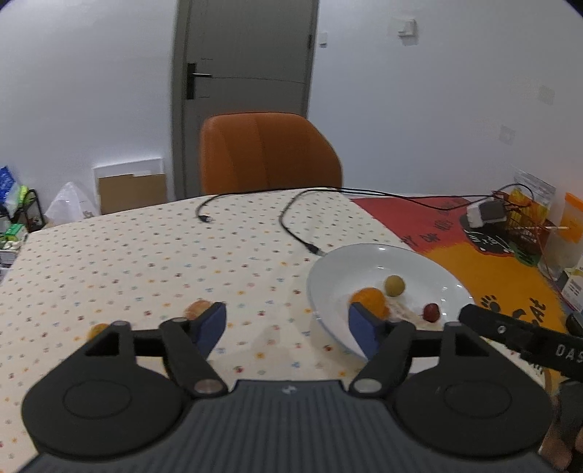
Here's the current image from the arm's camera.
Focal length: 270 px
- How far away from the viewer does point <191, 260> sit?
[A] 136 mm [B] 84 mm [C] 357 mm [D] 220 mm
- [C] 357 mm
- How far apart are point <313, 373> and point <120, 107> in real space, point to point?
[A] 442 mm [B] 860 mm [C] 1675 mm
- [C] 1675 mm
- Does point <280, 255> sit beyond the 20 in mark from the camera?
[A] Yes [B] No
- [B] No
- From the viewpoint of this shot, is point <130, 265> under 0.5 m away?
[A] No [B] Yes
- [B] Yes
